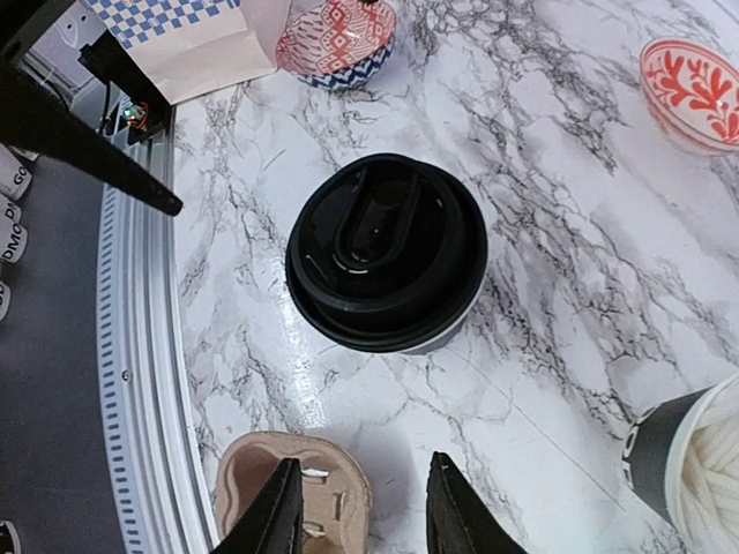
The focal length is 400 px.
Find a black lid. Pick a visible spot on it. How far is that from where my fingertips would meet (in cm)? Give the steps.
Where the fingertips would meet: at (364, 476), depth ≈ 9.4 cm
Black lid: at (386, 237), depth ≈ 15.7 cm
Ahead = object depth - fingertip depth = 15.7 - 9.4 = 6.3 cm
Right of the fingertips ≈ 0.9 cm
Down from the fingertips ≈ -6.7 cm
Total distance = √(ahead² + right² + down²) = √(6.3² + 0.9² + (-6.7)²) = 9.2 cm
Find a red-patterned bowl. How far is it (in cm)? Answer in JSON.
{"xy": [329, 43], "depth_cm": 36.7}
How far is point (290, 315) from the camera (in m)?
0.300
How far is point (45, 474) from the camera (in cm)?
33.1
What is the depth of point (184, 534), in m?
0.266
